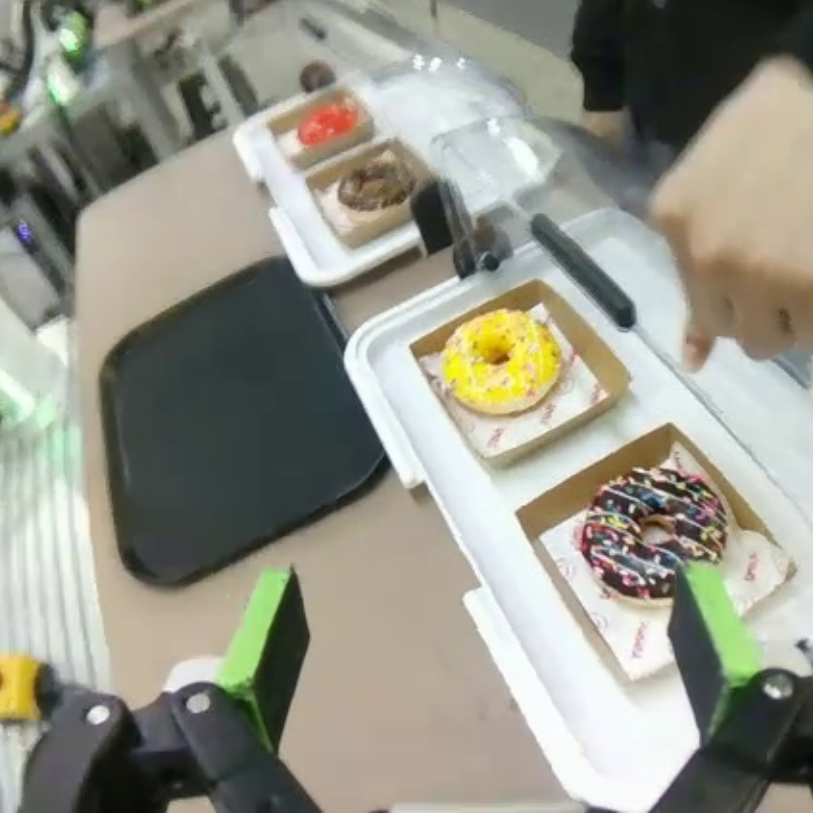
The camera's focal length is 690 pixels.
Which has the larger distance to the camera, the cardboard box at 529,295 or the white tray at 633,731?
the cardboard box

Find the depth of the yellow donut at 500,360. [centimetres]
55.4 centimetres

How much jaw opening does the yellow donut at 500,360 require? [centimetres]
9.2 centimetres

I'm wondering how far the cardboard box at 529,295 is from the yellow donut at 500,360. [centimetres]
7.1 centimetres

